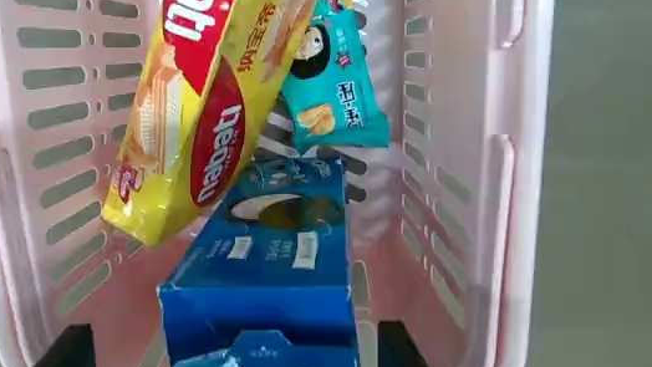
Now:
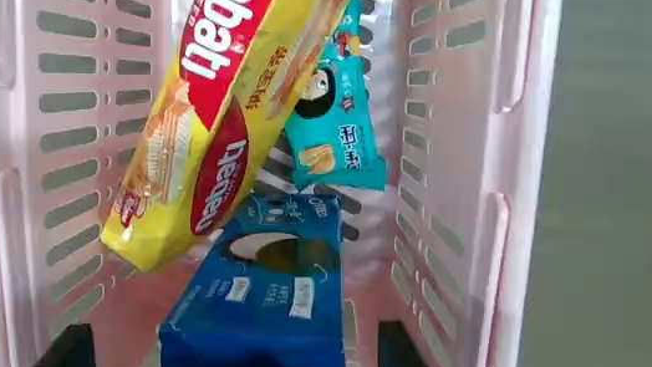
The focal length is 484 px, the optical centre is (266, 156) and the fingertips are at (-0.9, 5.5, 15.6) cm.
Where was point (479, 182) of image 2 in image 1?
[482, 126]
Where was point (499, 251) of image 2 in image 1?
[507, 193]
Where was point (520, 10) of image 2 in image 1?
out of view
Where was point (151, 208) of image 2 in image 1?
[148, 180]
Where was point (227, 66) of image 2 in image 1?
[212, 26]
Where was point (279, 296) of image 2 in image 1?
[281, 251]
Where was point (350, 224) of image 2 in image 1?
[356, 185]
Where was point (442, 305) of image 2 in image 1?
[451, 255]
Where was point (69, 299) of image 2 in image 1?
[74, 277]
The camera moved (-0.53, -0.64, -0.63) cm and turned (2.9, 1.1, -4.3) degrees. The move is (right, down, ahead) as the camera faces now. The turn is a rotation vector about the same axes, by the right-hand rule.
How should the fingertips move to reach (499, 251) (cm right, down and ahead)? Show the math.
Same point in image 1: (507, 193)
Lens distortion: small, but the shift is too small to rely on once the turn is undone
Depth ≈ 16.3 cm
Right of the camera = (x − centre x) × depth ÷ focal length = (499 − 266) × 16.3 ÷ 484 = 7.8 cm
Down from the camera = (y − centre y) × depth ÷ focal length = (251 − 156) × 16.3 ÷ 484 = 3.2 cm
Offset = (right, down, depth) − fingertips = (7.8, 3.2, 16.3) − (-0.9, 5.5, 15.6) = (8.7, -2.3, 0.7) cm
If I closed now, would that point be between the fingertips? no
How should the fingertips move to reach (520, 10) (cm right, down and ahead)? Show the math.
Same point in image 1: out of view, so can't triangulate
Depth ≈ 15.1 cm
Right of the camera = (x − centre x) × depth ÷ focal length = (520 − 266) × 15.1 ÷ 484 = 7.9 cm
Down from the camera = (y − centre y) × depth ÷ focal length = (10 − 156) × 15.1 ÷ 484 = -4.6 cm
Offset = (right, down, depth) − fingertips = (7.9, -4.6, 15.1) − (-0.9, 5.5, 15.6) = (8.8, -10.1, -0.5) cm
If I closed now, would that point be between the fingertips? no
